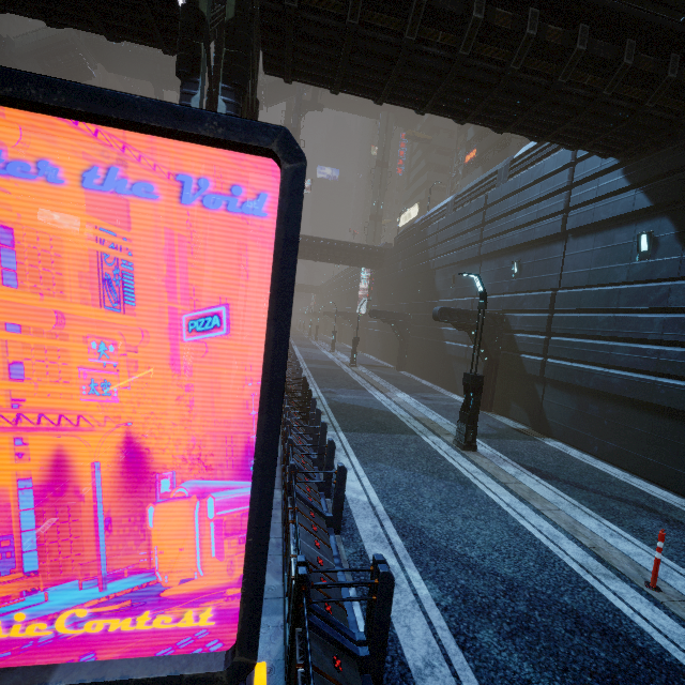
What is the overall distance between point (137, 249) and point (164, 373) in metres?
35.3

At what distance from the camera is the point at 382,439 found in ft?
37.2

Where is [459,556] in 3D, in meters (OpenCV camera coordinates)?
(2.00, 3.64, 5.84)

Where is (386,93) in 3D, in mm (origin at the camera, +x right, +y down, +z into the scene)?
(1216, -6812, 9375)

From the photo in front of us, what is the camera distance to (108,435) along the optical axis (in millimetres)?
8719

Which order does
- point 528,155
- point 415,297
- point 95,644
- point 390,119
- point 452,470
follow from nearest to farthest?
1. point 95,644
2. point 452,470
3. point 528,155
4. point 415,297
5. point 390,119

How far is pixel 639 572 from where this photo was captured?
19.4 feet

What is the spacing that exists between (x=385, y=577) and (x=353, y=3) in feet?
33.6

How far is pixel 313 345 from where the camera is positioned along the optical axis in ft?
152

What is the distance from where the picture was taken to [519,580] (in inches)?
213

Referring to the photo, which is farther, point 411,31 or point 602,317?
point 602,317

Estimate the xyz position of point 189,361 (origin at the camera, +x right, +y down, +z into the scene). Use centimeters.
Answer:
(-413, 51, 927)

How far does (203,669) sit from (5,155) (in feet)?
306

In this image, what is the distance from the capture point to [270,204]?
109 feet

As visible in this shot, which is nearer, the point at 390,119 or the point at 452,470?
the point at 452,470

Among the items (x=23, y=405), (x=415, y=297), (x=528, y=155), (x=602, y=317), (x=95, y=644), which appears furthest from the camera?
(x=415, y=297)

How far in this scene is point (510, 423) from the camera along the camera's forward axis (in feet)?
50.5

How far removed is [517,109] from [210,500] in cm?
1252

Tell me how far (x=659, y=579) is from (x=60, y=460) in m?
10.4

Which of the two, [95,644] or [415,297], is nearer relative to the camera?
[95,644]

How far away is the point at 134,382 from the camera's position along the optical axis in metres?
9.52

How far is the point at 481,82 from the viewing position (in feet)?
29.1

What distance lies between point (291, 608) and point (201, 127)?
4.32 m
